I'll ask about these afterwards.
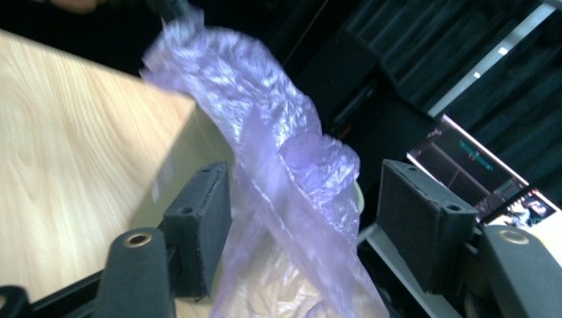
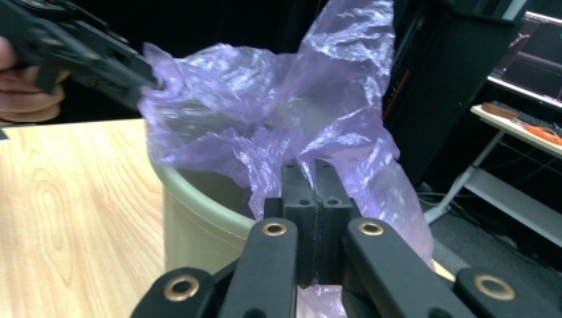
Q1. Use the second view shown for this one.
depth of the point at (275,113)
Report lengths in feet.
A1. roughly 0.5ft

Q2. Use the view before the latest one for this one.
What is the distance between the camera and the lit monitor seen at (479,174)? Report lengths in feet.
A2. roughly 5.6ft

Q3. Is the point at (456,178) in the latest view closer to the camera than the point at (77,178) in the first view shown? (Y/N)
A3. N

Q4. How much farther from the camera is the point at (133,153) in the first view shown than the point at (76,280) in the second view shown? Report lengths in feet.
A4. 0.4ft

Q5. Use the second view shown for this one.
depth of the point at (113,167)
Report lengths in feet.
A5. roughly 1.5ft

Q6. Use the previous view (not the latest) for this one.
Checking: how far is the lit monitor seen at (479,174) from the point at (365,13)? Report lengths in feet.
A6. roughly 4.8ft

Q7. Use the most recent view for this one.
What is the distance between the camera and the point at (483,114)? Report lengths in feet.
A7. roughly 4.2ft

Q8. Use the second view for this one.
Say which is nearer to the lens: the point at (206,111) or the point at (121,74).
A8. the point at (206,111)

